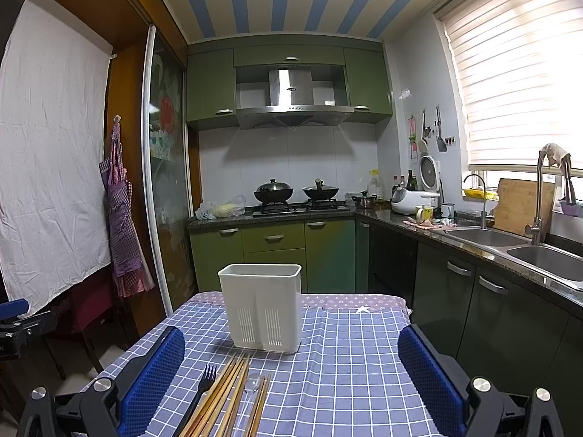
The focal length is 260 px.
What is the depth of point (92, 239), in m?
1.121
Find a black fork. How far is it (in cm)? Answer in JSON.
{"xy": [195, 395], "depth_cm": 36.6}
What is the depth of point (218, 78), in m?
1.738
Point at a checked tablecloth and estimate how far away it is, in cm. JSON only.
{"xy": [345, 401], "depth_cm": 34.2}
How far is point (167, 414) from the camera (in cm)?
31.8
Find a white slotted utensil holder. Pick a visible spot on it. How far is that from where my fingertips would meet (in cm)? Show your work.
Where the fingertips would meet: pixel (289, 329), depth ~ 12.9 cm
White slotted utensil holder: pixel (263, 307), depth ~ 45.6 cm
Ahead = object depth - fingertip depth = 45.6 - 12.9 = 32.7 cm
Right of the fingertips ~ -4.4 cm
Down from the fingertips ~ 5.3 cm
Distance = sqrt(ahead**2 + right**2 + down**2) = sqrt(32.7**2 + (-4.4)**2 + 5.3**2) = 33.4 cm
